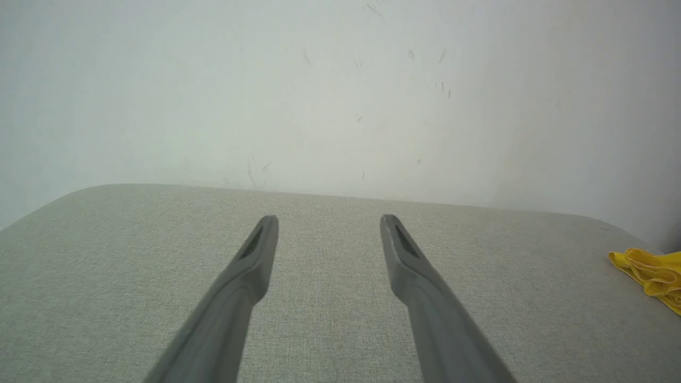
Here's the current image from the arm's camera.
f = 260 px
- Answer this for the image: the surface at (581,233) closer to the camera than the surface at (117,42)? Write 1 for yes and 0 for no.
- 1
- From this vantage point, how far off is the surface at (448,60), in centimetres? Write numbers in words.
- fifty-three centimetres
- Range to the surface at (498,143), in centimetres? Write numbers in words.
- sixty-one centimetres
- Could you check which is nearer to the camera, the surface at (442,33) or the surface at (381,352)?
- the surface at (381,352)
- What depth would a depth sensor at the camera report for the surface at (318,246), in centimetres? Write numbers in words.
- thirty-two centimetres
- Between the surface at (318,246) and the surface at (581,233), how far is it, in centimetres? Write numbers in words.
- forty-three centimetres
